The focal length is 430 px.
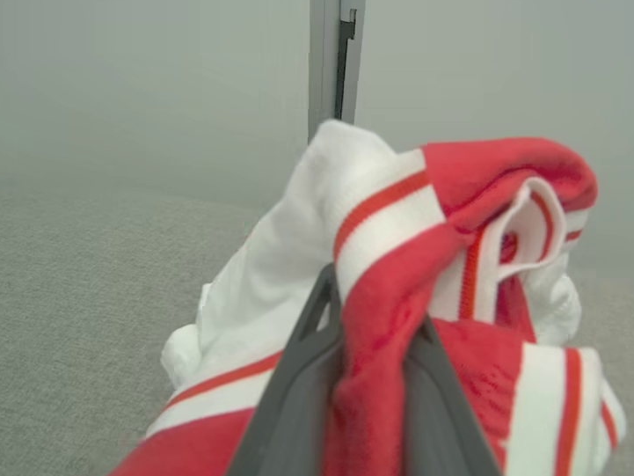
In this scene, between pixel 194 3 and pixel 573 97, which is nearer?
pixel 573 97

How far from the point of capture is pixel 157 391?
0.218m

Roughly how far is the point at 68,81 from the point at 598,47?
72.1 centimetres

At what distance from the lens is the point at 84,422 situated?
20.4cm

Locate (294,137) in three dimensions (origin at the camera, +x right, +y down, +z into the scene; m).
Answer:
(-0.032, -0.143, 0.624)

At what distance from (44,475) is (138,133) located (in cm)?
59.3

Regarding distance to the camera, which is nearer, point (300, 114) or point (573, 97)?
point (573, 97)

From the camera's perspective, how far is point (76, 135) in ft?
2.392

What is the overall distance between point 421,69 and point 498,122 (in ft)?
0.389

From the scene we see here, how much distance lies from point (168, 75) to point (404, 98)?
33.0cm

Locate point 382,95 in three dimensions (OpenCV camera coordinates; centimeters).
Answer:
(8.5, -18.5, 55.8)

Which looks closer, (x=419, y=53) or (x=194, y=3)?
(x=419, y=53)

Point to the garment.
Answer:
(494,170)

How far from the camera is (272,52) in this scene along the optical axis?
569 mm

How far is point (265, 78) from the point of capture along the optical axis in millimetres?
591

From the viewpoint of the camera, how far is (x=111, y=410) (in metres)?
0.209

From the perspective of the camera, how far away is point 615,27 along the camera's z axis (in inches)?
17.30

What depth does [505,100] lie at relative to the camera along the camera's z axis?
514 mm
